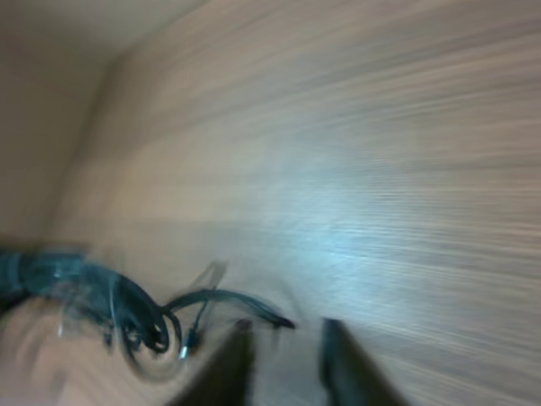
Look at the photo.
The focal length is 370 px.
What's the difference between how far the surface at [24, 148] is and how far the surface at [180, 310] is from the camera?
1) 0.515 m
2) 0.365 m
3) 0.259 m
2)
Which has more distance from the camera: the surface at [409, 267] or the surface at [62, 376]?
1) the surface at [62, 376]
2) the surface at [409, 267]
1)
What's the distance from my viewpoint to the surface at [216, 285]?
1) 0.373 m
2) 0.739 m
1)
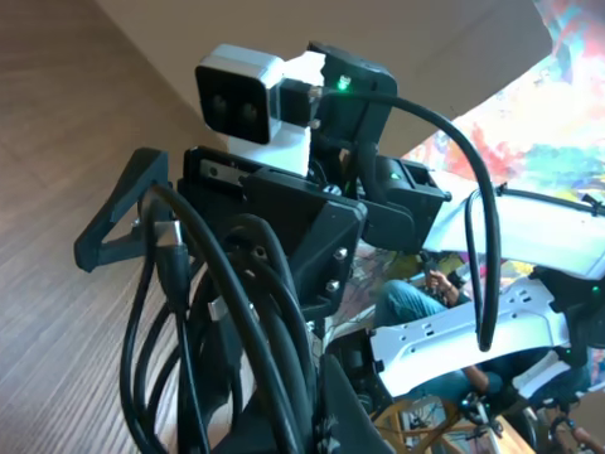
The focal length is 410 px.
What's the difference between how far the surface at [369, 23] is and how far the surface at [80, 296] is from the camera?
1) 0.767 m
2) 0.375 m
2)
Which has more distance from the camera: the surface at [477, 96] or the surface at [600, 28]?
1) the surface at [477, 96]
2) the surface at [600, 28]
2)
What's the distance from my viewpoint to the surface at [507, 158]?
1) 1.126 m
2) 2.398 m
2)
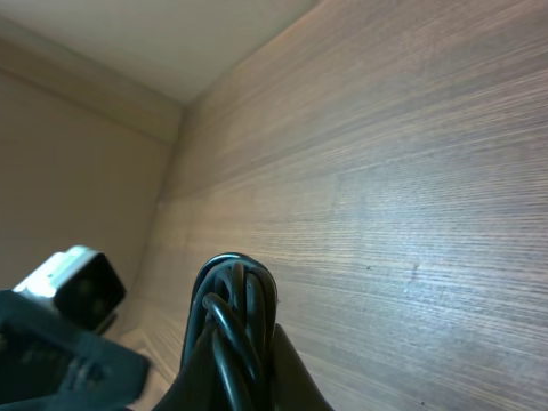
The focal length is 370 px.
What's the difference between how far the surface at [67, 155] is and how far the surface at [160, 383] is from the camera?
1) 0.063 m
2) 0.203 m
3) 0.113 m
2)
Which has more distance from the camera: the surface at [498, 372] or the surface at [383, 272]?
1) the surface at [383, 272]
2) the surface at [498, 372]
1)
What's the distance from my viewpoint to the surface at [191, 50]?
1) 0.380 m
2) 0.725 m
2)
